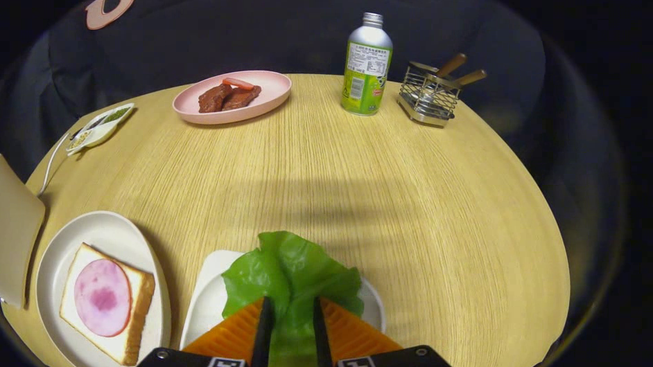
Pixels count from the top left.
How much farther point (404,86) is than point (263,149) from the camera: 10 cm.
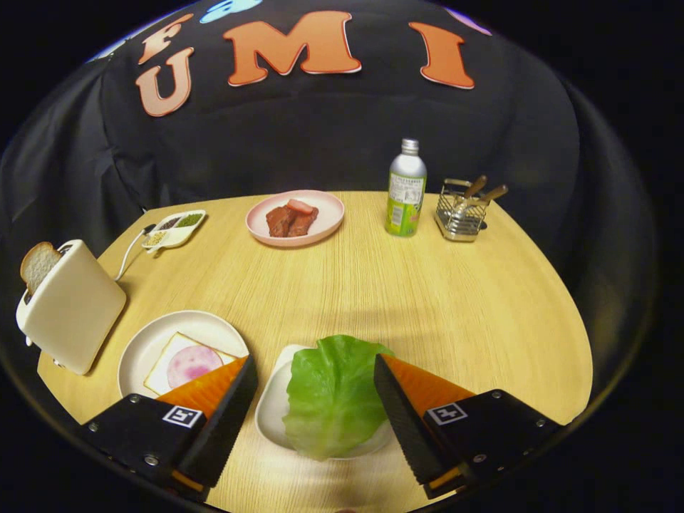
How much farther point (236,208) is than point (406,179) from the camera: 22 cm.
